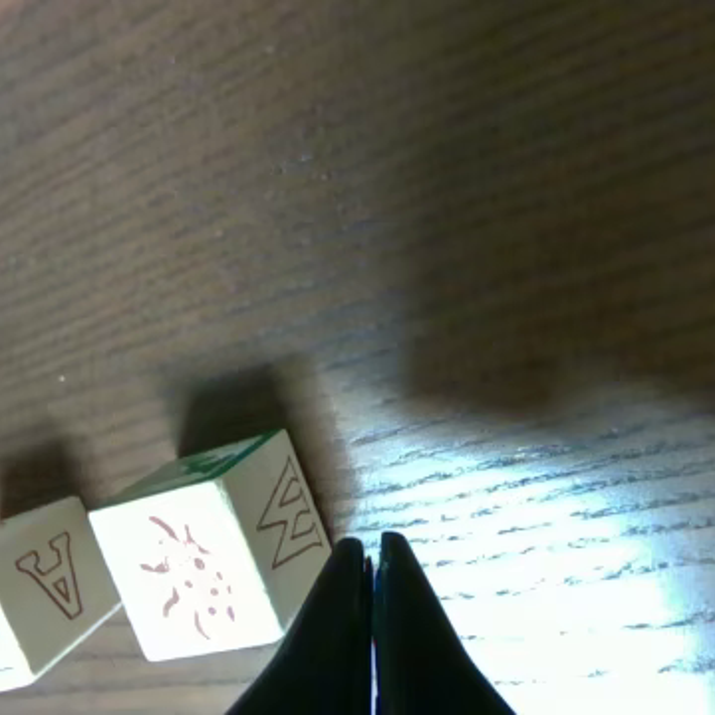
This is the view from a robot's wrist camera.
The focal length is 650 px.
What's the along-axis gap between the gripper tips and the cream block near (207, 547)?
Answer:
13 mm
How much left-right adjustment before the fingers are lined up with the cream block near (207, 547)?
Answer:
26 mm to the left
